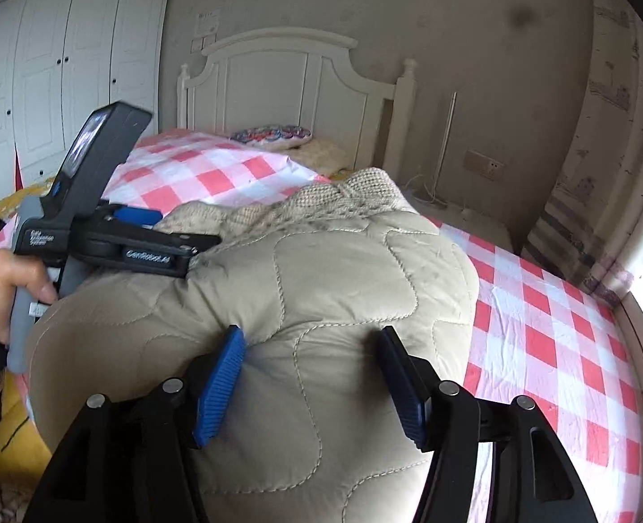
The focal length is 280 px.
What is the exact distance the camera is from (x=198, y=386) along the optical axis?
0.072 metres

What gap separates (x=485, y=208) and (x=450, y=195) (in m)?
0.164

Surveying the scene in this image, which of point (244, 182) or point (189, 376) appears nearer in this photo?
point (189, 376)

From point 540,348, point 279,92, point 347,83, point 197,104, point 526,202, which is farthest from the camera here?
point 197,104

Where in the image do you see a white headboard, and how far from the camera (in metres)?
[281, 74], 1.159 metres

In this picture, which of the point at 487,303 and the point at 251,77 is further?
the point at 251,77

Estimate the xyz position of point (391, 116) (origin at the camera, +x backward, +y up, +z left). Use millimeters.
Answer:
(-1031, 607, -297)

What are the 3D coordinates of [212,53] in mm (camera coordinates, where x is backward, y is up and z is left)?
(-1262, 1288, 655)

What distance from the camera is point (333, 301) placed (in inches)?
4.44

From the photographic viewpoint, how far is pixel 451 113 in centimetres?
88.9

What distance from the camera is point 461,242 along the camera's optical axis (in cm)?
45.0

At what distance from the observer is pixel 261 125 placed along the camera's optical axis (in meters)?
1.354

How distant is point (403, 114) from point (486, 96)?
0.365 metres

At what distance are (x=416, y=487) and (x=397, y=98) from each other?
119.8 centimetres

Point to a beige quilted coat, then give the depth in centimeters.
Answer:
(331, 293), 11.4 centimeters

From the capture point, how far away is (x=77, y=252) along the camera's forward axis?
0.389 ft

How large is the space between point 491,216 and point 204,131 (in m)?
1.717

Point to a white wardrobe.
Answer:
(62, 61)

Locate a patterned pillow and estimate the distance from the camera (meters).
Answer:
(273, 134), 0.999 meters

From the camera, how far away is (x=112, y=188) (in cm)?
38.0

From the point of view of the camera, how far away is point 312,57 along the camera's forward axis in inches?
41.19
